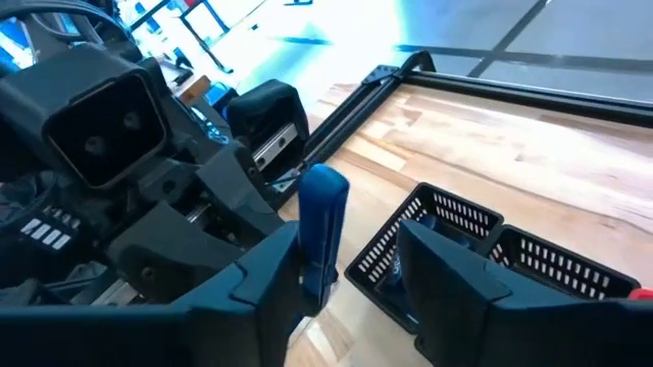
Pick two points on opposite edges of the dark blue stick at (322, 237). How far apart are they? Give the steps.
Physical span ~ 1.2 cm
Opposite edges: (298, 234), (340, 240)
Apparent span = sqrt((340 - 298)**2 + (240 - 234)**2) = 42 px
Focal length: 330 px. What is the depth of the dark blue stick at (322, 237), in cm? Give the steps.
Distance from the camera = focal length * physical span / apparent span = 330 * 1.2 / 42 = 9.4 cm
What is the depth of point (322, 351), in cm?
40.4
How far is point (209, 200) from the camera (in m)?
0.16
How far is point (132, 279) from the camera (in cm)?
13.1
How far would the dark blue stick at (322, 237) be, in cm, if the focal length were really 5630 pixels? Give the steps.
Distance from the camera = focal length * physical span / apparent span = 5630 * 1.2 / 42 = 160.9 cm
